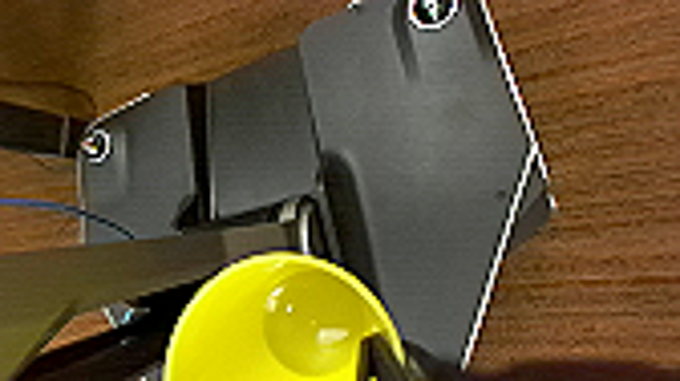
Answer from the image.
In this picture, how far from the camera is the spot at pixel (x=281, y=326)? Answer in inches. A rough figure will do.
Depth: 6 in.

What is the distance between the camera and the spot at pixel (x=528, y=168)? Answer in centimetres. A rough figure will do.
Maybe 38 cm.

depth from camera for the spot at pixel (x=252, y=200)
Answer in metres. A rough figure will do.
Roughly 0.52 m from the viewpoint.

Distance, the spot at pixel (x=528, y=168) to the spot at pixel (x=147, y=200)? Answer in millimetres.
roughly 513 mm

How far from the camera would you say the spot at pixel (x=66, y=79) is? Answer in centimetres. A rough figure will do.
It's about 96 cm away.

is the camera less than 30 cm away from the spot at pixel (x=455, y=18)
no

